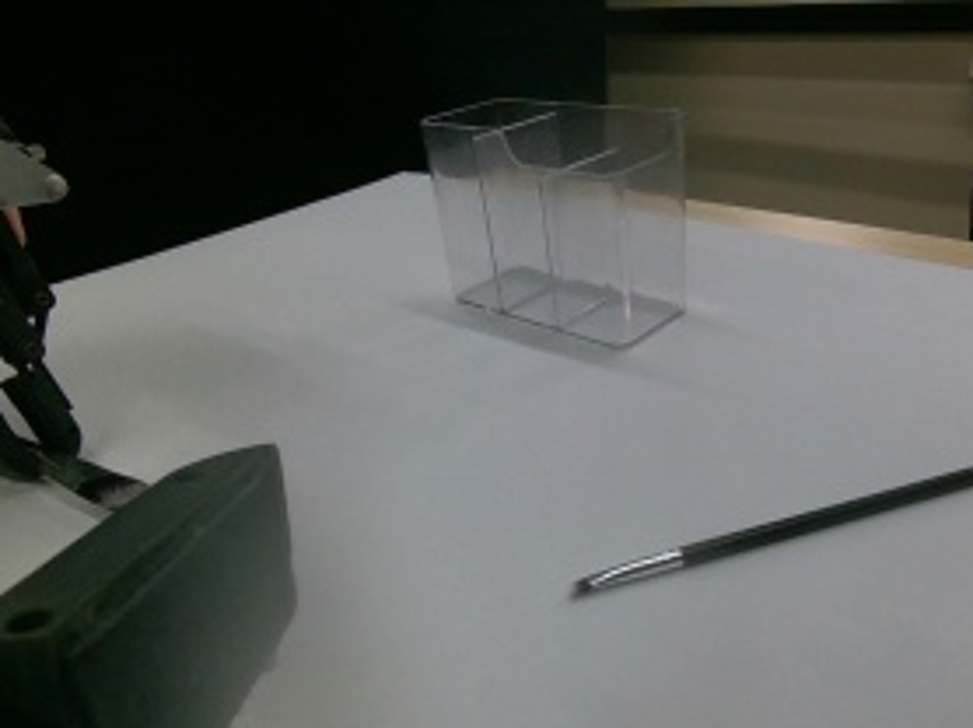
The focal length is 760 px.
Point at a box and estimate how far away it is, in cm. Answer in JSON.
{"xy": [558, 173], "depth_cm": 34.1}
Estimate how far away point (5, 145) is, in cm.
26.6
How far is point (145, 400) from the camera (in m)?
0.369
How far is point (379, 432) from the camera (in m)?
0.327
